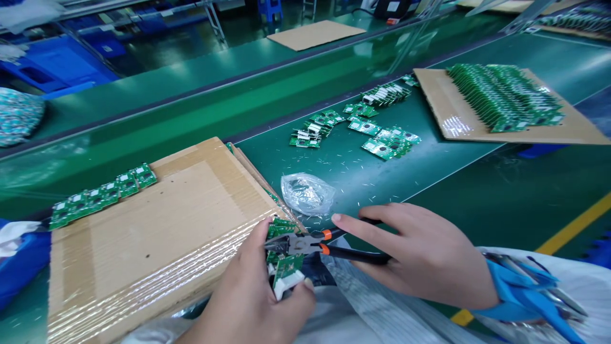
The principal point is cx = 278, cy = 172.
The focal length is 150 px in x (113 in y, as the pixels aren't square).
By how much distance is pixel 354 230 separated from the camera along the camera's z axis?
0.437 feet

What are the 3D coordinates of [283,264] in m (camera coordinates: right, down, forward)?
(0.004, 0.101, 0.124)

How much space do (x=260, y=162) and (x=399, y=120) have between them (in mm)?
387

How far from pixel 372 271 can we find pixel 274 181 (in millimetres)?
231

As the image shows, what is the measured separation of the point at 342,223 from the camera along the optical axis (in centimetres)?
13.9

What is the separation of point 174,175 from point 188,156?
0.191 ft

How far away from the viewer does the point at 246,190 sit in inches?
10.65

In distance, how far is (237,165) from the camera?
0.985 feet

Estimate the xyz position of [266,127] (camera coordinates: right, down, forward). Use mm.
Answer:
(-35, -165, 416)

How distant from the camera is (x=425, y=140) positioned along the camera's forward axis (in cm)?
35.6

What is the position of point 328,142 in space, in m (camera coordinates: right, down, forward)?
(0.122, -0.095, 0.369)

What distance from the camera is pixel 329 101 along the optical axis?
44.5 cm

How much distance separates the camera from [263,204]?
25.3cm

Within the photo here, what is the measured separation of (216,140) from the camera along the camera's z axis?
0.341 m

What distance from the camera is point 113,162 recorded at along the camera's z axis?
45.6 cm

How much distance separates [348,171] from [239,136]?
297 mm

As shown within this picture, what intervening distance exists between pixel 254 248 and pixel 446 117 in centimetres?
56.6

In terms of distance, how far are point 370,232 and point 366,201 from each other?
0.192 metres
